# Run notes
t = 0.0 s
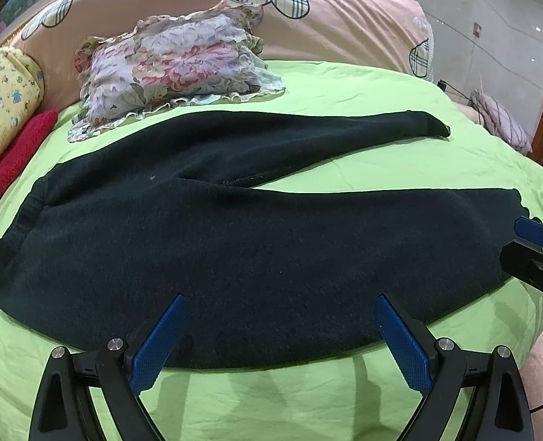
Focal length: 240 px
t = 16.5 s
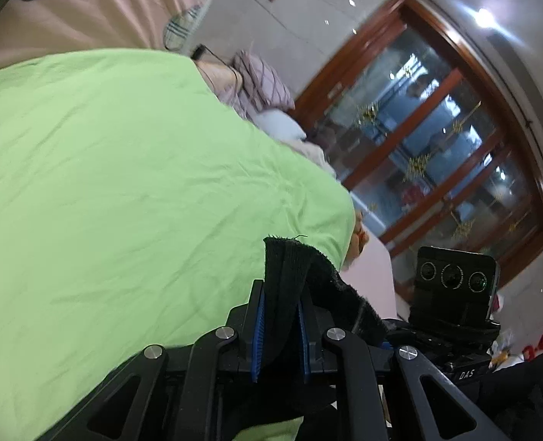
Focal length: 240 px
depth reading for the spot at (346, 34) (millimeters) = 1420
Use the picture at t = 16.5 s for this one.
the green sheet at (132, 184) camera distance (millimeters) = 275
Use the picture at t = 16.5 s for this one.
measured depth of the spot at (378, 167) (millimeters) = 2122
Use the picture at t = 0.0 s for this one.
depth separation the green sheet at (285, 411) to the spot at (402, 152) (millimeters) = 189
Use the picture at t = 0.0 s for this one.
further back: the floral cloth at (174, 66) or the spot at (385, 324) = floral cloth at (174, 66)
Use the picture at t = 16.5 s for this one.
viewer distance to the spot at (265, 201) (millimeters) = 430
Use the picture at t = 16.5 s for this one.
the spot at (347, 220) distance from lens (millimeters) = 571
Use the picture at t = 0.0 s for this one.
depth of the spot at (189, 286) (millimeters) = 155
